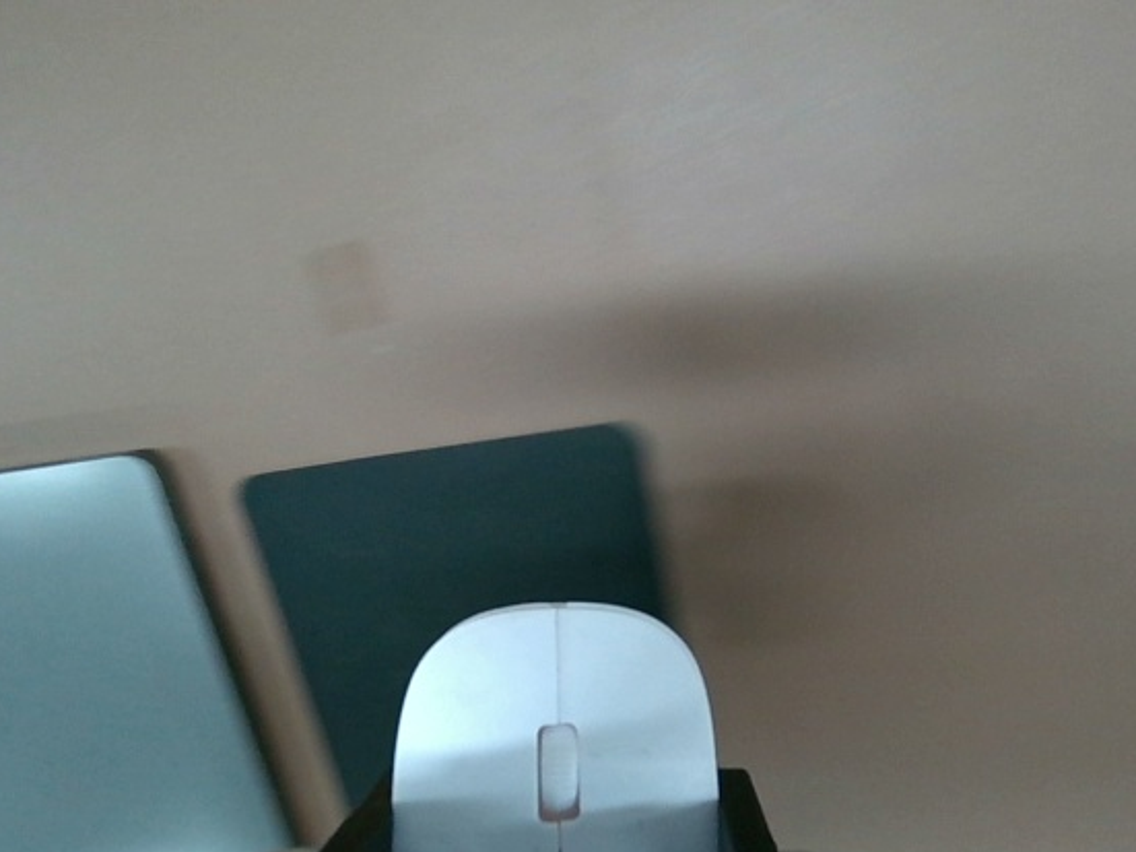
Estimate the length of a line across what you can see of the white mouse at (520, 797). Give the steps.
Physical size: about 5.7 cm
Edges: (392, 797), (716, 797)
Apparent size = 716 - 392 = 324 px
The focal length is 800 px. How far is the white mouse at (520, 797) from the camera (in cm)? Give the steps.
Distance = focal length * physical size / apparent size = 800 * 5.7 / 324 = 14.1 cm
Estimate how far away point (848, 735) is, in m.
0.32
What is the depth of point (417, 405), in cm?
29.5
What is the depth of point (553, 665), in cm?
14.4
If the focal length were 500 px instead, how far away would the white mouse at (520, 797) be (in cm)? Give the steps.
Distance = focal length * physical size / apparent size = 500 * 5.7 / 324 = 8.8 cm
